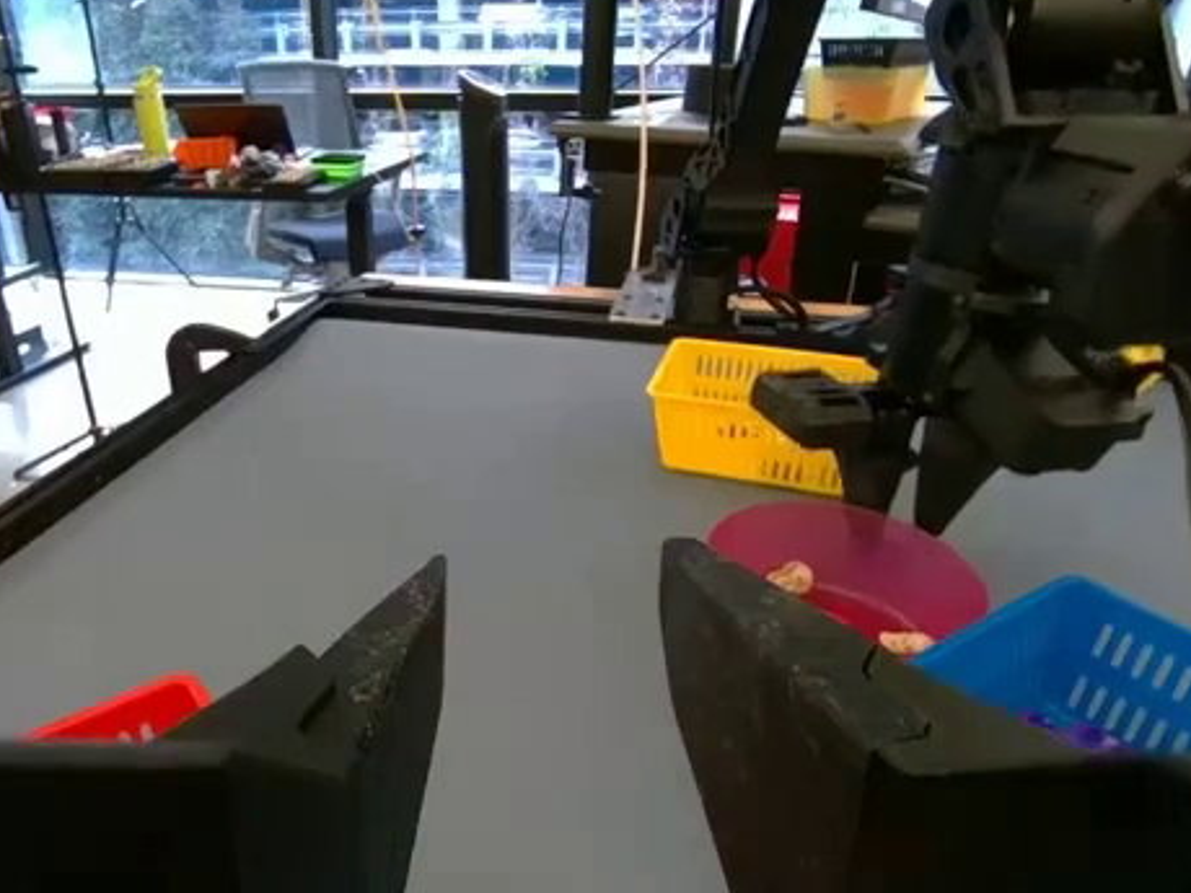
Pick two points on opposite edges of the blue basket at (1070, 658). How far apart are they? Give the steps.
Actual size ~ 5.3 cm
Edge pixels: (1100, 728), (1136, 606)
Size in the image = sqrt((1136 - 1100)**2 + (728 - 606)**2) = 127 px
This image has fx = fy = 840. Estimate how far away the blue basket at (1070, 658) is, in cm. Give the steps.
Depth = focal length * actual size / size in the image = 840 * 5.3 / 127 = 35.1 cm
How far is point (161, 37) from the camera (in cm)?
353.0
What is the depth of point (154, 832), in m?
0.036
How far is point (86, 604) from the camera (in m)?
0.433
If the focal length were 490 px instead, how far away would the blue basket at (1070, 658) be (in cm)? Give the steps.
Depth = focal length * actual size / size in the image = 490 * 5.3 / 127 = 20.4 cm
